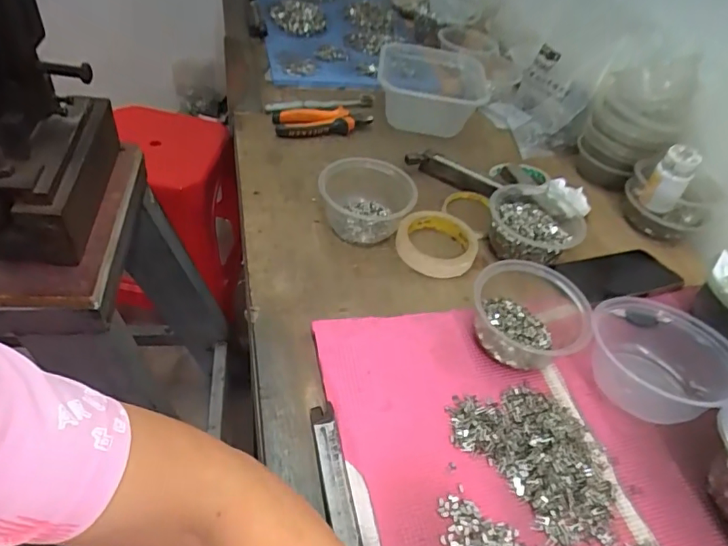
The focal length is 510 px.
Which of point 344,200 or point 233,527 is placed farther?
point 344,200

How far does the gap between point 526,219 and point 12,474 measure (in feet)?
1.785

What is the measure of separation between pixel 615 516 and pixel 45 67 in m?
0.694

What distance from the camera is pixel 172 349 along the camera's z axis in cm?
111.7

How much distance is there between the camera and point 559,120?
2.673ft

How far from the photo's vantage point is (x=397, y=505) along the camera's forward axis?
400mm

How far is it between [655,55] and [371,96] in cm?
40.0

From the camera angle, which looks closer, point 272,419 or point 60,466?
point 60,466

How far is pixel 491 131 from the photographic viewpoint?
819 mm

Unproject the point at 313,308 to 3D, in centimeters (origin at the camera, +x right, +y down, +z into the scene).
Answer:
(-5.3, 3.8, 53.4)

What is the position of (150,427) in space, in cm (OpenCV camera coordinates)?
(-12.3, 8.9, 29.3)

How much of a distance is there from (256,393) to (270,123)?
1.486 feet

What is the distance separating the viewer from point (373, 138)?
76.1cm

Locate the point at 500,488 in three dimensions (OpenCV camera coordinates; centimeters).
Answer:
(11.3, 17.8, 41.9)

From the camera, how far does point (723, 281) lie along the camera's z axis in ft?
1.720

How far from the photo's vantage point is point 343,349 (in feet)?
1.592

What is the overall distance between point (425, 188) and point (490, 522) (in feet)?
1.461

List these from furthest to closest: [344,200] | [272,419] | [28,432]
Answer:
[344,200], [272,419], [28,432]

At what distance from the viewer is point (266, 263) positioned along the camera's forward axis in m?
0.562

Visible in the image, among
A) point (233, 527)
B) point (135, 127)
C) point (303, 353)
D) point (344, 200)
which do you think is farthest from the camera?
point (135, 127)

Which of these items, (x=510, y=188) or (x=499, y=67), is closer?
(x=510, y=188)

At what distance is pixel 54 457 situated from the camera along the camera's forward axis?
0.764ft

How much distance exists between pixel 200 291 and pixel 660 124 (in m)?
0.799
